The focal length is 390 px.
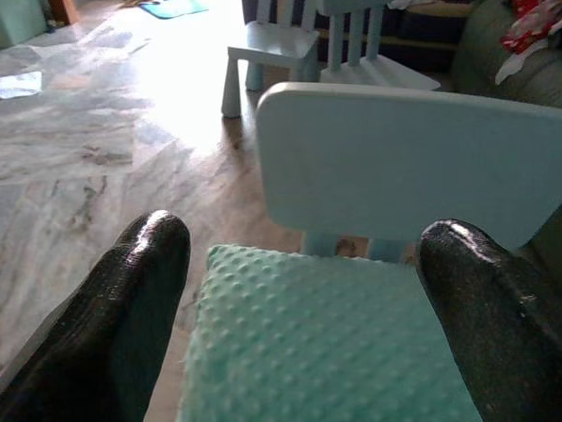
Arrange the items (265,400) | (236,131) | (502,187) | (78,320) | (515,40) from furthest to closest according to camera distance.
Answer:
(236,131) → (515,40) → (502,187) → (265,400) → (78,320)

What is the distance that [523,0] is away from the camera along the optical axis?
1194 millimetres

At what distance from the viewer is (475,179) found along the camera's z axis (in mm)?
441

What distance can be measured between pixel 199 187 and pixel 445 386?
101.5cm

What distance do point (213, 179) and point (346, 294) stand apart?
3.046 ft

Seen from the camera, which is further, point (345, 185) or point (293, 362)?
point (345, 185)

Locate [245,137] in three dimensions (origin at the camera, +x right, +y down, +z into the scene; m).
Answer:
(-0.137, -0.278, 1.467)

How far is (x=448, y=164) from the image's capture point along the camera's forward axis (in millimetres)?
431

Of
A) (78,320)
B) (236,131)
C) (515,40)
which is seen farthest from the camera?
(236,131)

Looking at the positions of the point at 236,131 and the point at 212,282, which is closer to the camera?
the point at 212,282

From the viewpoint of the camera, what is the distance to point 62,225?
1113mm

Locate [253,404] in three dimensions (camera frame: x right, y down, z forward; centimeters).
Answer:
(-2.7, 19.1, 37.8)

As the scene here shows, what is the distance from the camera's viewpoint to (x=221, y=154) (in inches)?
54.47

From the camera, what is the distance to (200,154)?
4.518 ft

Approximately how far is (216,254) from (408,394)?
0.916ft

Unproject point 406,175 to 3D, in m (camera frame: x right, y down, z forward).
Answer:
(0.145, -0.041, 0.445)

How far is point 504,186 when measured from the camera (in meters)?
0.44

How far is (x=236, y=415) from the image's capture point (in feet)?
1.24

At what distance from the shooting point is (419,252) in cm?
10.3

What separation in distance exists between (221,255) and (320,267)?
0.428ft

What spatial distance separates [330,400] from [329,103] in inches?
11.71

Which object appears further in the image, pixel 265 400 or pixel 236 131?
pixel 236 131

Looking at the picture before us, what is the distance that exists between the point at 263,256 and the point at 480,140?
0.29 metres
